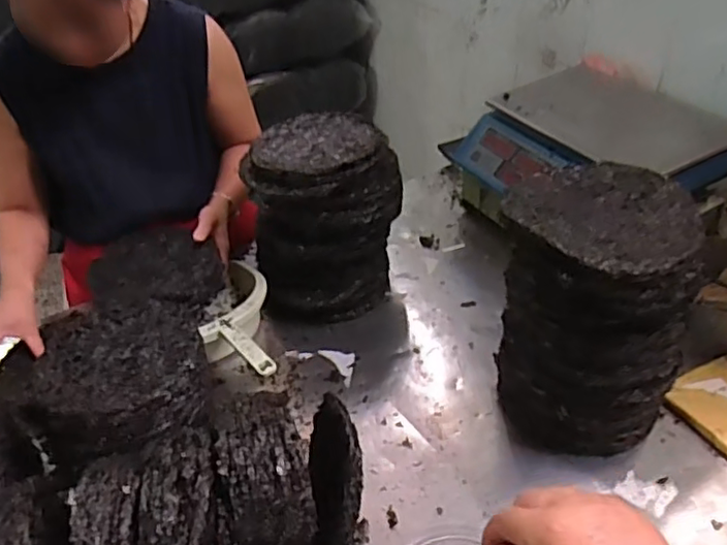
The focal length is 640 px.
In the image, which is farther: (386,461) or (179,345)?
(386,461)

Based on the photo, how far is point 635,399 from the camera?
2.410 feet

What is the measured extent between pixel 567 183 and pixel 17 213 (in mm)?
861

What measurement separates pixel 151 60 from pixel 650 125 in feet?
2.732

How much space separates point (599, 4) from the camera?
4.127 feet

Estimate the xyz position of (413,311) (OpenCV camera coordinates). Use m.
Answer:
(0.079, 0.062, 1.033)

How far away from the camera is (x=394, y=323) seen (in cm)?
101.3

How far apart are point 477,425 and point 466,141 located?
1.707 feet

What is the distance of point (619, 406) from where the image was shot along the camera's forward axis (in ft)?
2.423

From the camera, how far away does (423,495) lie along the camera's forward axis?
782mm

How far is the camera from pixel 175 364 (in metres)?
0.717

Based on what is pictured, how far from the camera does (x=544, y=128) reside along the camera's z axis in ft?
3.411

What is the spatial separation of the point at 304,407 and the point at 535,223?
0.422 metres

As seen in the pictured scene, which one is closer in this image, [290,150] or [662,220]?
[662,220]

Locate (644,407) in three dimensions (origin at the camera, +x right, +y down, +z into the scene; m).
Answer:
(0.320, 0.154, 0.752)

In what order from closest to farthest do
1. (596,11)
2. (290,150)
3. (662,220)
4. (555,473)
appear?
(662,220)
(555,473)
(290,150)
(596,11)

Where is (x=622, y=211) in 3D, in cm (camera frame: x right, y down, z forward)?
(27.7, -6.6, 70.6)

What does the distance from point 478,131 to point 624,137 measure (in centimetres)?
25.5

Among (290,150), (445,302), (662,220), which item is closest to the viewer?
(662,220)

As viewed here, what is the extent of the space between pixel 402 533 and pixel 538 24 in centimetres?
112.0

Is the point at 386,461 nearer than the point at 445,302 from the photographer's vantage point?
Yes

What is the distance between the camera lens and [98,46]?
84.9cm

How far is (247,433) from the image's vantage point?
618 millimetres
